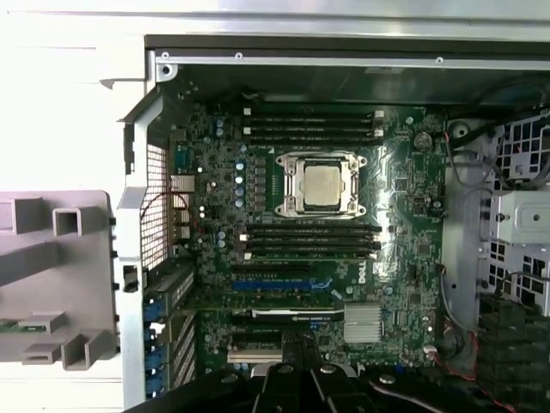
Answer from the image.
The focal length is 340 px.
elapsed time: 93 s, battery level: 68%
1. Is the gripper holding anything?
I can't see anything clearly held in the gripper, though its tips are hard to make out against the dark parts.
2. Roughly how far is the point at (320, 157) from the surface at (390, 170) in the actual scene in cm? Round it. Number only.
8
3. I need to know if the point at (320, 157) is closer than 21 cm to the camera. (yes/no)
No
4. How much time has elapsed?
93 seconds have elapsed.
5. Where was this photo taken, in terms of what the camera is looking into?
The camera is looking down into an open metal computer case.
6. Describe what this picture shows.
It is an overhead view of a green circuit board with slots, connectors and a square metallic chip, with dark gripper parts at the bottom edge and a grey plastic piece at the left.
